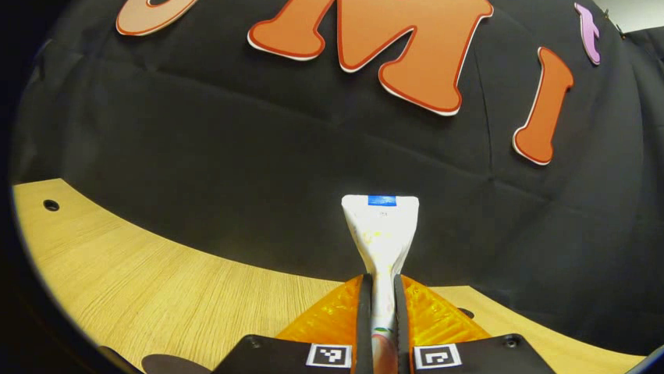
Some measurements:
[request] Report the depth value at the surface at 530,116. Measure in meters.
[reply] 0.377 m, roughly.
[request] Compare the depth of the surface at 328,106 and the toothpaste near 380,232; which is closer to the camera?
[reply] The nearer one is the toothpaste near 380,232.
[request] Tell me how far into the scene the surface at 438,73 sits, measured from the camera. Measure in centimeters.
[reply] Estimated at 34.6 cm.
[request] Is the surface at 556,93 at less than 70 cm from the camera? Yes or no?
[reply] Yes.
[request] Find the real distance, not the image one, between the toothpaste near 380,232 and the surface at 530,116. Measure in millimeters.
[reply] Just about 487 mm.
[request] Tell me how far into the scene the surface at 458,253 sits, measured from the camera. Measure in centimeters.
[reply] Roughly 46.5 cm from the viewpoint.
